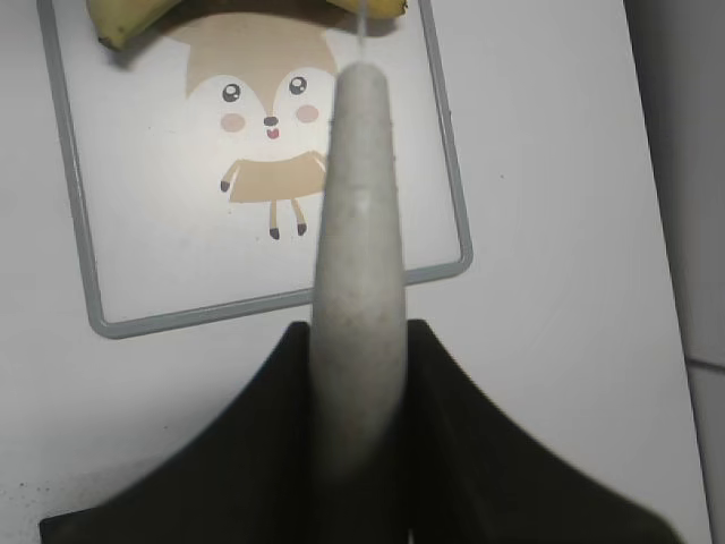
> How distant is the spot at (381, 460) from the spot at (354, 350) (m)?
0.018 m
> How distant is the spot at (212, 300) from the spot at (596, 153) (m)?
0.261 m
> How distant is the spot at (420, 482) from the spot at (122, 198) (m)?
0.276 m
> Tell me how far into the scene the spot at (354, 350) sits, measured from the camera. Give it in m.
0.090 m
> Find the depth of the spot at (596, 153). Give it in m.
0.367 m
